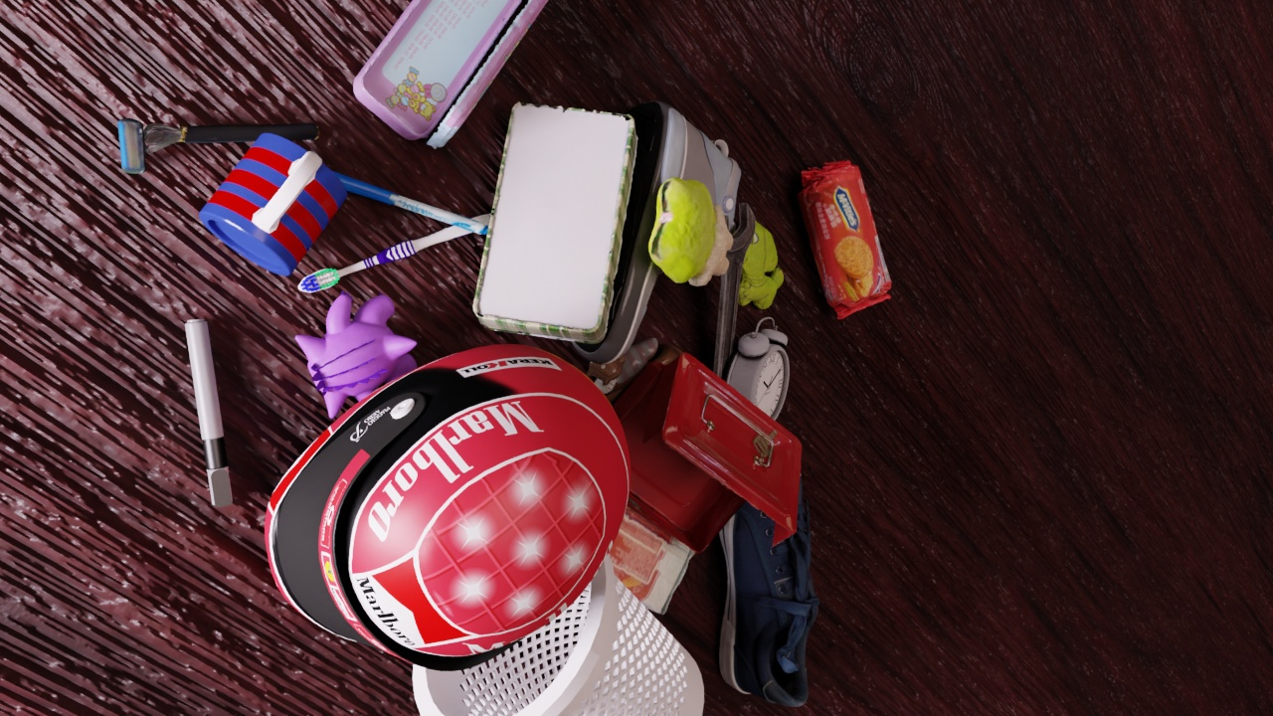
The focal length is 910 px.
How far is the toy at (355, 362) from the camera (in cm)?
72.7
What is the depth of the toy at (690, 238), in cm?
82.6
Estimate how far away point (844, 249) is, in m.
1.00
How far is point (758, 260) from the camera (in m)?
0.96
